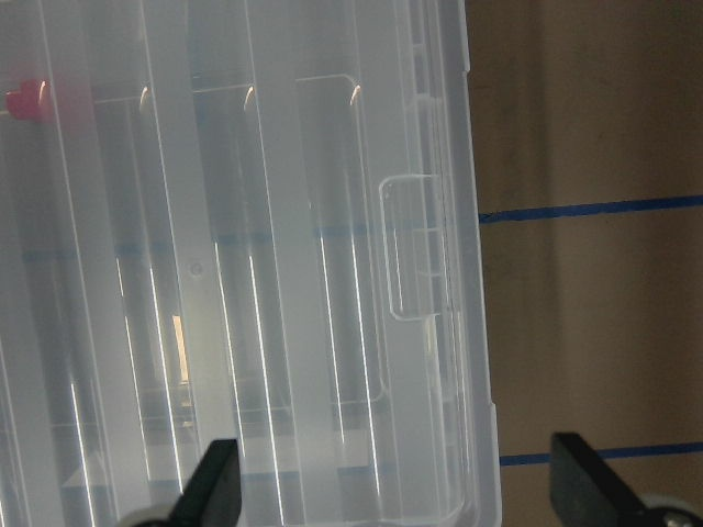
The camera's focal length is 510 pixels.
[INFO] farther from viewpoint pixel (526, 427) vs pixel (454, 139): Pixel (526, 427).
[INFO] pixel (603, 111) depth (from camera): 46.4 cm.
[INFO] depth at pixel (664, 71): 45.8 cm.
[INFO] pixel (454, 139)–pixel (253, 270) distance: 23.4 cm.
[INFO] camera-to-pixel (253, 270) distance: 46.8 cm.
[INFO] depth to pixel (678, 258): 47.6 cm.
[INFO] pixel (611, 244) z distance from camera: 47.6 cm.
